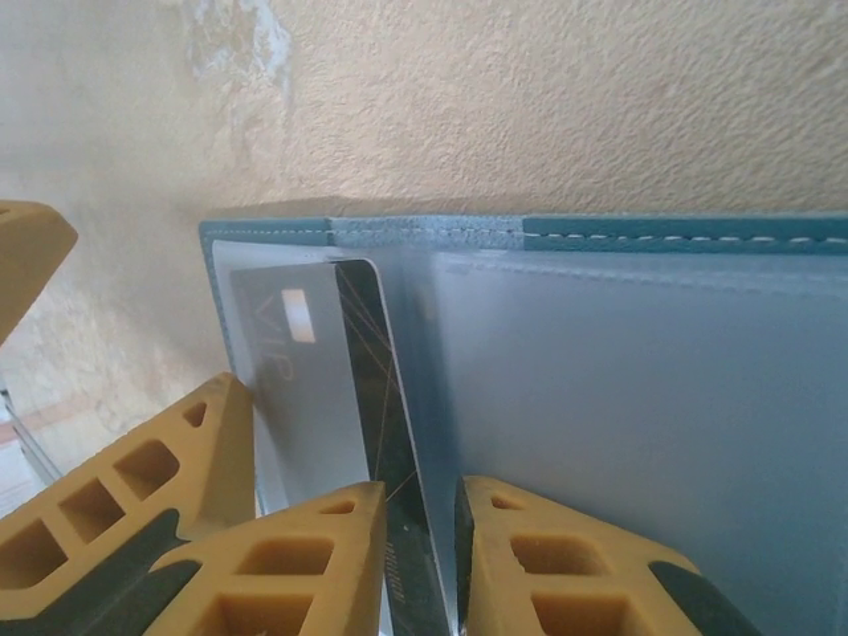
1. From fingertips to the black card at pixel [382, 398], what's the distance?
21 mm
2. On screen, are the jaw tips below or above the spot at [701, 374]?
below
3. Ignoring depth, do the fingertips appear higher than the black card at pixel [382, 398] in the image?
no
